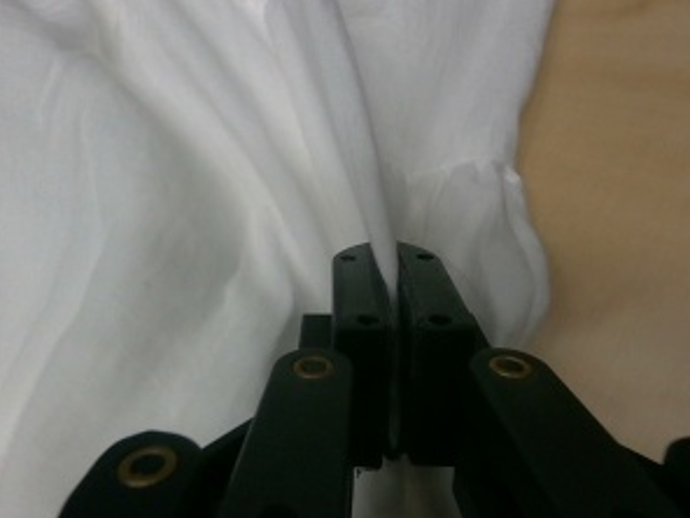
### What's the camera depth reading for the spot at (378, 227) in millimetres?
111

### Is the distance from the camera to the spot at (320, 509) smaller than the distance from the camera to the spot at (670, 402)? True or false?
True.

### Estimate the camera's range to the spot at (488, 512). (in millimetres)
69

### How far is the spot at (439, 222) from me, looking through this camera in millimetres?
124

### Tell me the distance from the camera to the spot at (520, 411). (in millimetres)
63

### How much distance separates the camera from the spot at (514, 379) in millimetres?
69

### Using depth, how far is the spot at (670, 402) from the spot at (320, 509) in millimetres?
89

